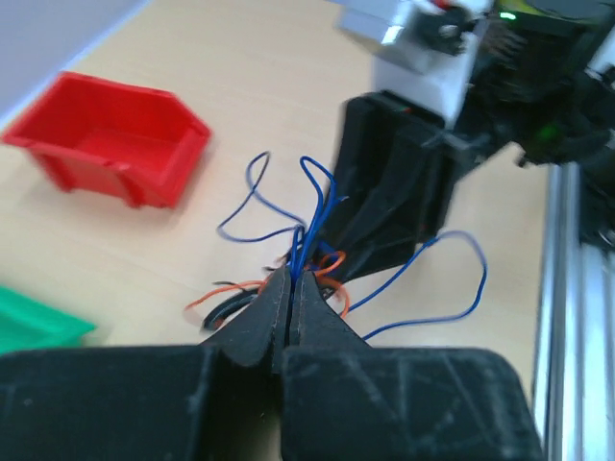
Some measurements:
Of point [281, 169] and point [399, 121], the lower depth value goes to point [399, 121].
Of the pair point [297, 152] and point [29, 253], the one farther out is point [297, 152].
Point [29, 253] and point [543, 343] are five hundred fifty-one millimetres apart.
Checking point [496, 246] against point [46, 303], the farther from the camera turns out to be point [496, 246].
